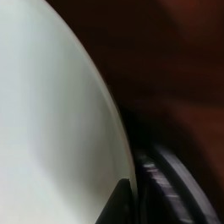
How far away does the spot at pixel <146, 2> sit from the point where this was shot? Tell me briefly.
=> Approximately 168 mm.
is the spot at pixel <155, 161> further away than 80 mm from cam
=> yep
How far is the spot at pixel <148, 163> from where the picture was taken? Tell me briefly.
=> About 161 mm.
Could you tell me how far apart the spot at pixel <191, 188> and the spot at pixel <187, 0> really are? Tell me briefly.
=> approx 115 mm
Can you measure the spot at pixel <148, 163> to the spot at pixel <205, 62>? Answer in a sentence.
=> I get 72 mm.
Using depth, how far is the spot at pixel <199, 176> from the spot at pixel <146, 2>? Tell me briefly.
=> Looks like 114 mm.
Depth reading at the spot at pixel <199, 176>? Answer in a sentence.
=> It's 169 mm away.
